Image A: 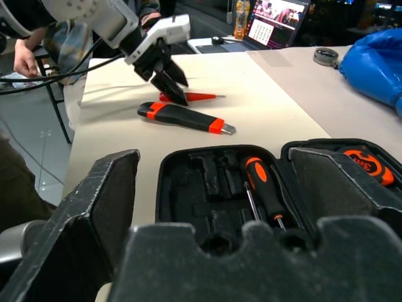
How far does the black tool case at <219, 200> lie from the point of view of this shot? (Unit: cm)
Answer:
Around 26 cm.
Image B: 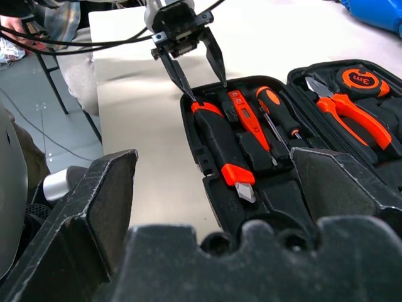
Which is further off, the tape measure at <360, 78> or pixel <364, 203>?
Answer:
The tape measure at <360, 78>.
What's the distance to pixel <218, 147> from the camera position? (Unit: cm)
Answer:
Around 25 cm.
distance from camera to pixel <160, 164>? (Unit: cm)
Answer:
Around 27 cm.
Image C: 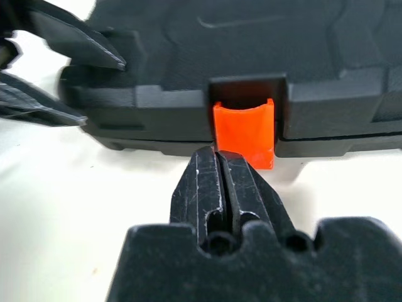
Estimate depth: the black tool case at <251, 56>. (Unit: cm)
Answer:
Around 12 cm.
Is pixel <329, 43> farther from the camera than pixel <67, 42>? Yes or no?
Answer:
No.
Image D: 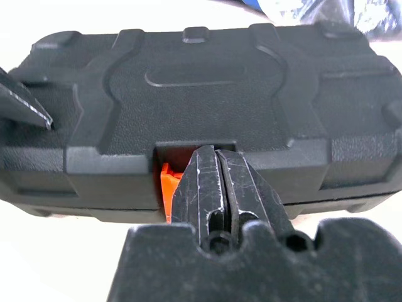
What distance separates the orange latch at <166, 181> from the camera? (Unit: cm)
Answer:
Around 12 cm.
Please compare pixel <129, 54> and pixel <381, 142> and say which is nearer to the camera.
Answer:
Pixel <381, 142>.
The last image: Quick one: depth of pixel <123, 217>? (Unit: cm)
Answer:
Around 15 cm.
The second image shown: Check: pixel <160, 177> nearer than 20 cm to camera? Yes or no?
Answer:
No.
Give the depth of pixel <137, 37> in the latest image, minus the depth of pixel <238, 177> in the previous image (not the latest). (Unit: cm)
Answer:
11 cm.
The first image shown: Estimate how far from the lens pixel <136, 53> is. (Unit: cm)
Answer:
Around 37 cm.
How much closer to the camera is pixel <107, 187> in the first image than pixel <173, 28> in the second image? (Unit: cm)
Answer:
21 cm.
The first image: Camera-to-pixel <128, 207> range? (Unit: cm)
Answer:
Around 8 cm.
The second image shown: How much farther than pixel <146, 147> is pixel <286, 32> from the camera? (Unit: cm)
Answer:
Around 19 cm.
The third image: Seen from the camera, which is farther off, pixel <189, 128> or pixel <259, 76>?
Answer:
Pixel <189, 128>.
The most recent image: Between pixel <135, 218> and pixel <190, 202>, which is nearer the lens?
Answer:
Pixel <190, 202>.
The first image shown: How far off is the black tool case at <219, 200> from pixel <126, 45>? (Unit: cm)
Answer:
Around 26 cm.
